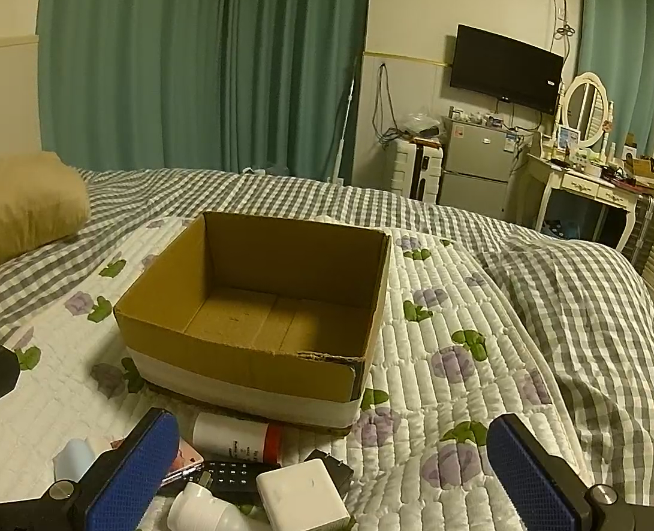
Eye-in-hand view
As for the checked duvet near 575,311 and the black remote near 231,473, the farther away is the checked duvet.
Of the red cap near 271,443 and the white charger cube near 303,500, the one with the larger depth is the red cap.
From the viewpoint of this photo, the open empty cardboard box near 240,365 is 27 centimetres away.
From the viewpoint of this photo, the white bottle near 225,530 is 20 centimetres away.
